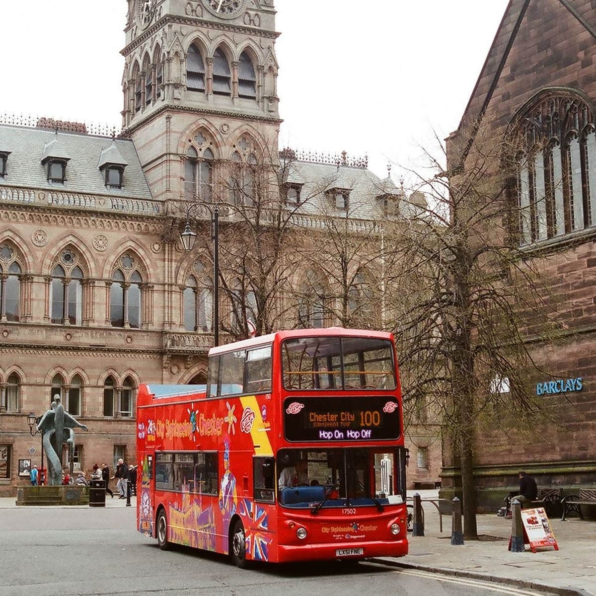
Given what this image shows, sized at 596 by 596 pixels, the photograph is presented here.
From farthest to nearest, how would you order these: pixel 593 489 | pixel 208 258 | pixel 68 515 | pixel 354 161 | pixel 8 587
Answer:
pixel 354 161 > pixel 208 258 > pixel 68 515 > pixel 593 489 > pixel 8 587

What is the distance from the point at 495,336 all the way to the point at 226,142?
39616 millimetres

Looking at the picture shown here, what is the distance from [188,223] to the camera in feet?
114

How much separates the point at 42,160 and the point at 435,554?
142ft

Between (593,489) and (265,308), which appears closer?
(593,489)

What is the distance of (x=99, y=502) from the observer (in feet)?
139

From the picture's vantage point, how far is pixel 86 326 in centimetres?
5728

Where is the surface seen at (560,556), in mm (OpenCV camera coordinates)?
(4229, 4157, 19328)

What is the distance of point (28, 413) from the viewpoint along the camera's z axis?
5509 centimetres

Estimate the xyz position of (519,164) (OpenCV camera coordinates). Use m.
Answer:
(4.71, -2.84, 25.56)

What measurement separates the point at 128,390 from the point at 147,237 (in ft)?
24.8

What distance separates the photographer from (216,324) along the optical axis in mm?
30859

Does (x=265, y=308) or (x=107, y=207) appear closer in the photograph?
(x=265, y=308)

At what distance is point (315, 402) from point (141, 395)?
780 centimetres

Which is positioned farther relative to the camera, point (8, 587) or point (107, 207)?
point (107, 207)

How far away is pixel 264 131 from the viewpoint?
206ft

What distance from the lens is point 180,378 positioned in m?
58.3

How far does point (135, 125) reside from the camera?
63.8 meters

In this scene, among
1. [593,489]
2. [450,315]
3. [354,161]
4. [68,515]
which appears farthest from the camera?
[354,161]

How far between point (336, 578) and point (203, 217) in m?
42.2

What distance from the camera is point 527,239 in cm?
3203

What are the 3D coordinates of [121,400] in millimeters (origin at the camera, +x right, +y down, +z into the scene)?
(-8455, 4901, 57719)

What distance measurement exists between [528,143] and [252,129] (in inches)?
1261
